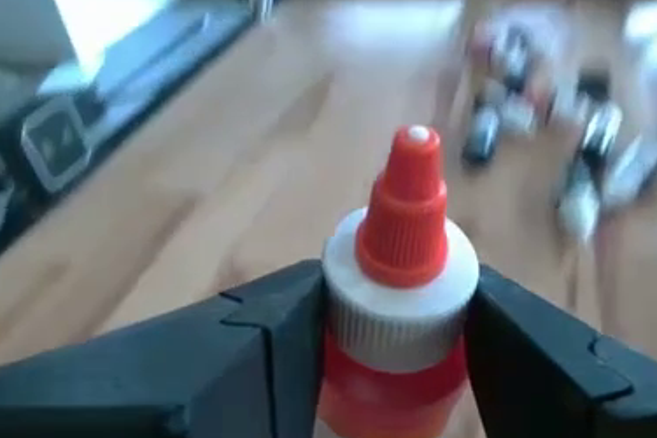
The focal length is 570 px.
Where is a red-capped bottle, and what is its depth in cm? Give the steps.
Location: (398, 251)
Opposite edges: (330, 311), (461, 320)
Size in pixels = √((461 - 330)² + (320 - 311)²) = 131 px
Actual size ≈ 2.1 cm
Distance = focal length · actual size / size in pixels = 570 · 2.1 / 131 = 9.1 cm
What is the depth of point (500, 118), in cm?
36.3
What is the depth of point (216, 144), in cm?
39.9
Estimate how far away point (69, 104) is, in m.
0.364
